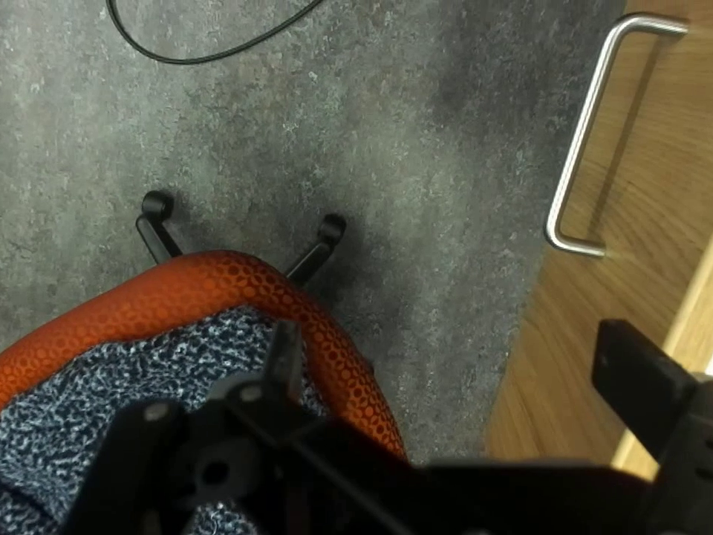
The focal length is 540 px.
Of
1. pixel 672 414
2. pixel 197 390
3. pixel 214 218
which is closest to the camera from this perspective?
pixel 672 414

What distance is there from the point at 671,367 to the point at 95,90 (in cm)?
111.8

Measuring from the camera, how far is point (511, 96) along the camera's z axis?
3.185ft

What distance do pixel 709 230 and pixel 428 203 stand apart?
2.828 ft

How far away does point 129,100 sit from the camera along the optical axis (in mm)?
1023

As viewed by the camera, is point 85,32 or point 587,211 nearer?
point 587,211

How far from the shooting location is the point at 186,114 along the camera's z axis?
1023 millimetres

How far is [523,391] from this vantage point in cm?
33.3

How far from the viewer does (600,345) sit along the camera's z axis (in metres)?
0.16

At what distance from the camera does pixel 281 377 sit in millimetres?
126

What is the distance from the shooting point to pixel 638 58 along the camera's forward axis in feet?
0.88

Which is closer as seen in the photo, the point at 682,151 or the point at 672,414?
the point at 672,414

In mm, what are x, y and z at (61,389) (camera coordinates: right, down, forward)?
(-319, 132, 579)

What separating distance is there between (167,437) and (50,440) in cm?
59.1

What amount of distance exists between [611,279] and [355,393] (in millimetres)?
442

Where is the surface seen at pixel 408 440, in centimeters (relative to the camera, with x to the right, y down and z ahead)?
(11.9, 40.2, 127.1)

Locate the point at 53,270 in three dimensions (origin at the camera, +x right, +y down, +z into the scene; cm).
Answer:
(-65.7, 0.6, 116.4)

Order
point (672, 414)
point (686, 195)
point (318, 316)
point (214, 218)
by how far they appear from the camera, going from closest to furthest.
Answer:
point (672, 414), point (686, 195), point (318, 316), point (214, 218)

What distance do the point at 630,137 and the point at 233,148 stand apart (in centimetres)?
87.4

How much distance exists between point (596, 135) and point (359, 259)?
0.81 metres

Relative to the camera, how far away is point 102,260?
1.15 meters

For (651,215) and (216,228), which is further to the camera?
(216,228)

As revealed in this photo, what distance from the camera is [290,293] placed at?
608 mm
